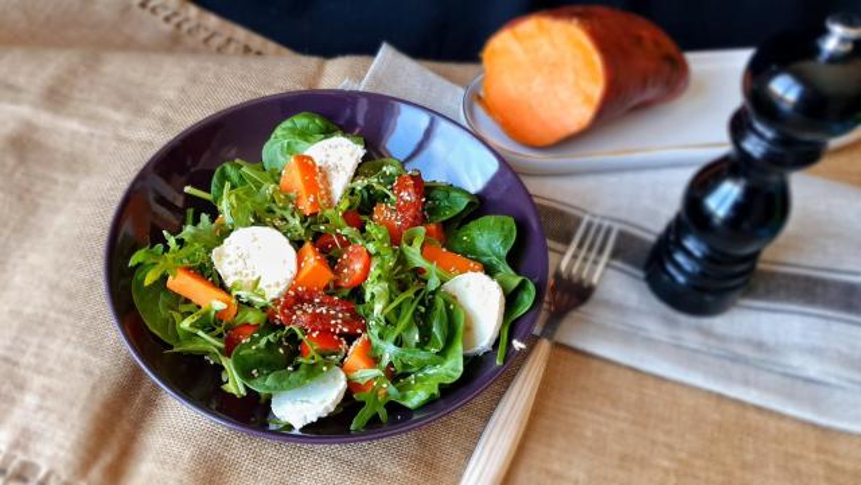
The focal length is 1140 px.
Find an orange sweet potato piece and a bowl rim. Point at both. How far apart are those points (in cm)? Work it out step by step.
Orange sweet potato piece: pixel (576, 70), depth ≈ 68.6 cm
Bowl rim: pixel (304, 437), depth ≈ 53.2 cm
Offset in the image plane ≈ 24.3 cm
Depth offset = 68.6 - 53.2 = 15.4 cm
Total distance = √(offset in the image plane² + depth offset²) = √(24.3² + 15.4²) = 28.8 cm
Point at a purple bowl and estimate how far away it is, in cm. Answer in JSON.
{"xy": [246, 143], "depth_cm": 64.3}
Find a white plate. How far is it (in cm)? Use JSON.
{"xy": [638, 127], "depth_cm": 72.6}
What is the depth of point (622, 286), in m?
0.663
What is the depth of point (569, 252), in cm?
66.2
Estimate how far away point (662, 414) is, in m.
0.608
